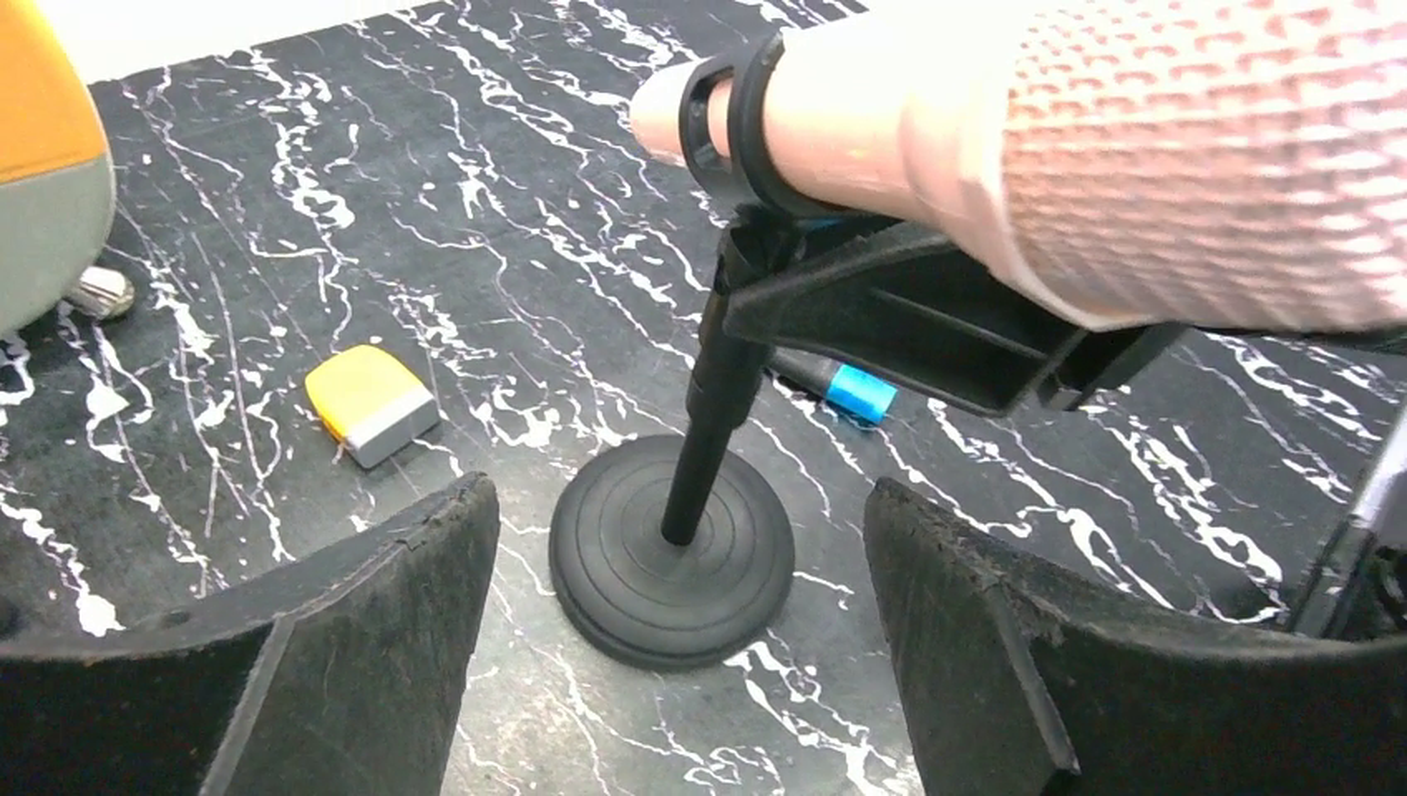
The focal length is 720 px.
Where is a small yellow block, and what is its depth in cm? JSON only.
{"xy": [374, 405], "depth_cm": 32.8}
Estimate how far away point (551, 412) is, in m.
0.37
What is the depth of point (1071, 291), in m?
0.07
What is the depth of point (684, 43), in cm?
59.4
